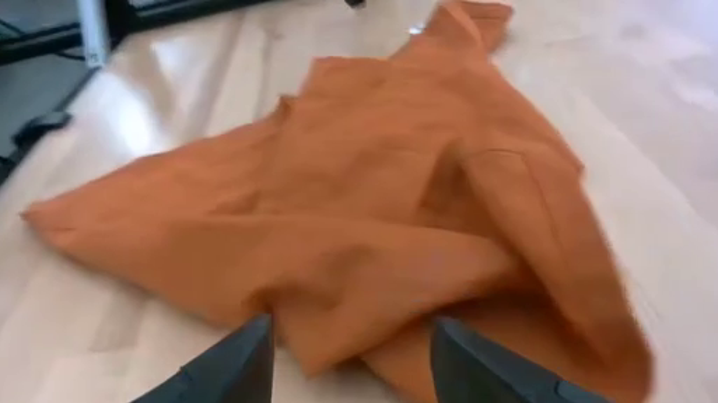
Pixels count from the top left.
**Question:** aim check on the cloth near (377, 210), tolerance 40 millimeters
Yes or no?
**Answer:** Yes

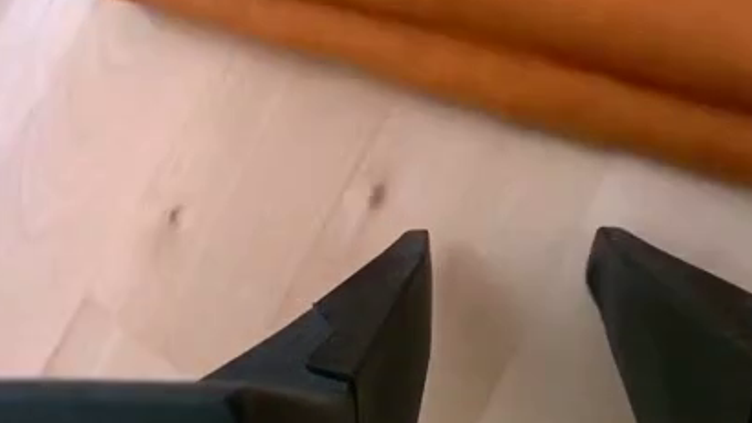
**Question:** aim check on the cloth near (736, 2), tolerance 20 millimeters
Yes or no?
**Answer:** No

